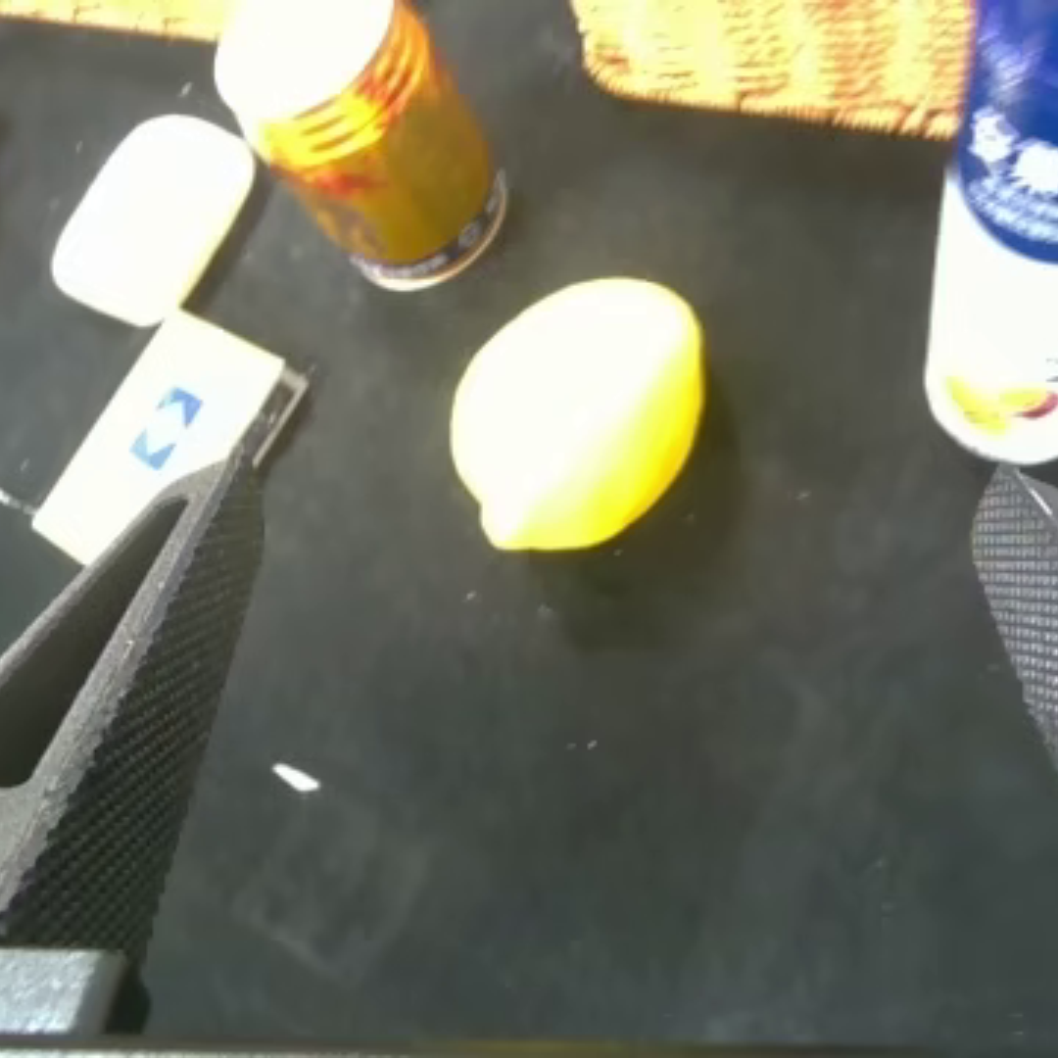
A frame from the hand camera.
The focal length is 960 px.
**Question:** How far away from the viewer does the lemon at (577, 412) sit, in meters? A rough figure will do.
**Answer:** 0.26 m or so.

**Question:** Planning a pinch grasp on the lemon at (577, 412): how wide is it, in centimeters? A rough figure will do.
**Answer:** Somewhere near 7 cm.

